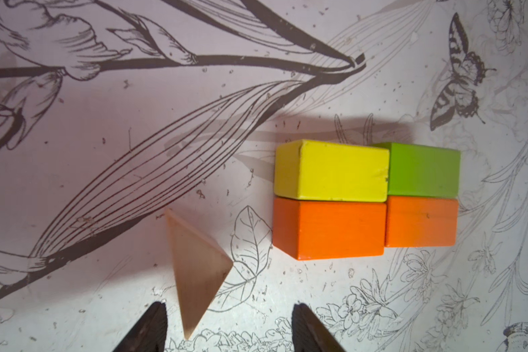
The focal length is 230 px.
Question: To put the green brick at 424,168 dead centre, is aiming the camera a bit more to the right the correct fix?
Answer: yes

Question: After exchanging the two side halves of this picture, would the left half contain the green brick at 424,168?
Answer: yes

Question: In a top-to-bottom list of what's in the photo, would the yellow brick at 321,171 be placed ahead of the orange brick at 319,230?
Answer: yes

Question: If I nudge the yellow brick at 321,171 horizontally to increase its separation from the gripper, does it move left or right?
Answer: right

